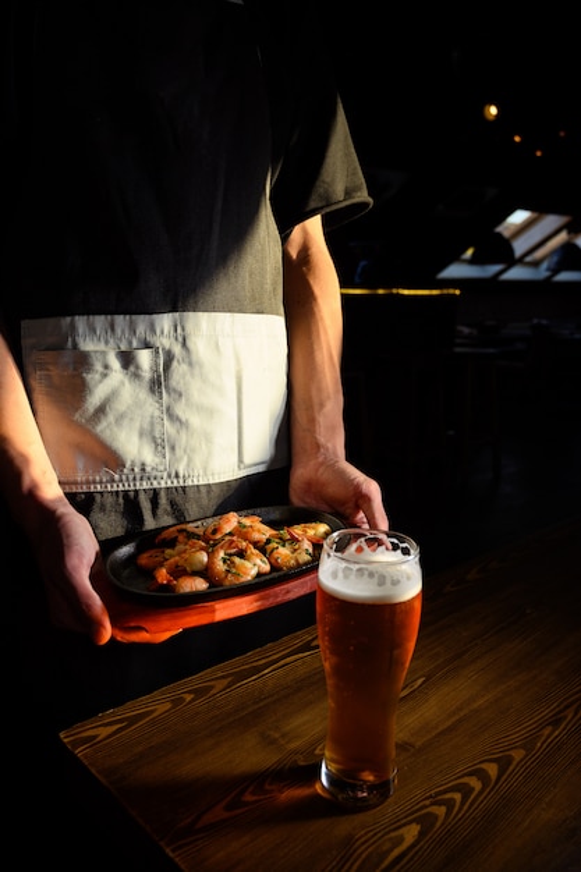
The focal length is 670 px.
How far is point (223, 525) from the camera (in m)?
1.17
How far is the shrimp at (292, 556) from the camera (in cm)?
108.6
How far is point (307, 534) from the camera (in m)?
1.20
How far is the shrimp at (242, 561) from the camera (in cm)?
104.8
